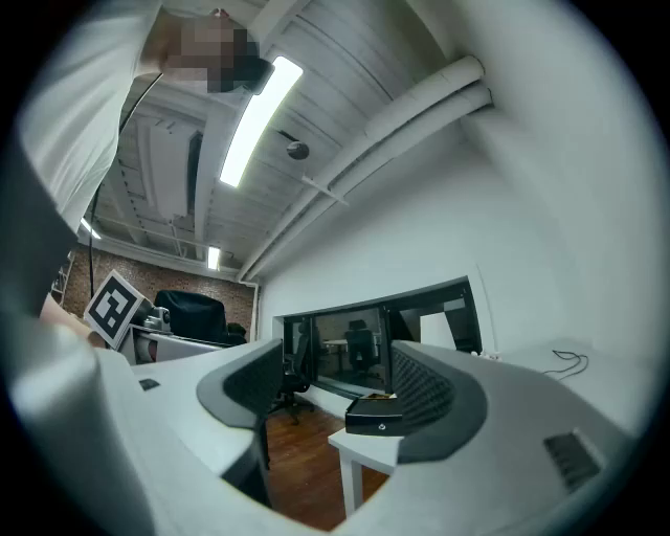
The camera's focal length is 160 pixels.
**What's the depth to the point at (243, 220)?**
2.51 m

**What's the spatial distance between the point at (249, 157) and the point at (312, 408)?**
2.76 m

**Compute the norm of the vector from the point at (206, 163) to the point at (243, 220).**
1.28 m

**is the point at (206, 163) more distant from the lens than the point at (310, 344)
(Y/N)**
N

